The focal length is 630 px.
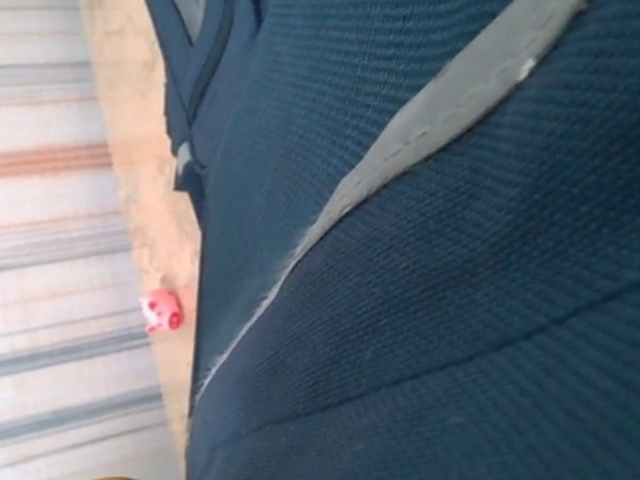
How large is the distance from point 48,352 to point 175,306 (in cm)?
22.6

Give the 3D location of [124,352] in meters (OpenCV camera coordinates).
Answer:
(-0.232, 0.133, 0.715)

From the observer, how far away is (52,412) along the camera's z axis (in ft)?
2.180

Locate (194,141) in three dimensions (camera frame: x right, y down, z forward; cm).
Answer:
(-5.9, -4.6, 29.1)

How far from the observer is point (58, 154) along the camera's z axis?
0.726 meters

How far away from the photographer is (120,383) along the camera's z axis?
70.6 centimetres

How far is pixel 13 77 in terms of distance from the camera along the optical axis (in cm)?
71.8

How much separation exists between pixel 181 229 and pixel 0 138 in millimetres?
326

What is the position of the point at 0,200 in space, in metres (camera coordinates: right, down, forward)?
(-0.366, -0.046, 0.684)

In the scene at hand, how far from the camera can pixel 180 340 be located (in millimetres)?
574

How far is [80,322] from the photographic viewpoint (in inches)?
27.52

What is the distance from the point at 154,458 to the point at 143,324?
16.0cm

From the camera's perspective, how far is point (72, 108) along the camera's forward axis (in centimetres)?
74.4

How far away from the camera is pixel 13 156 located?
2.298ft

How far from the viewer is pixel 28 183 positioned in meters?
0.702
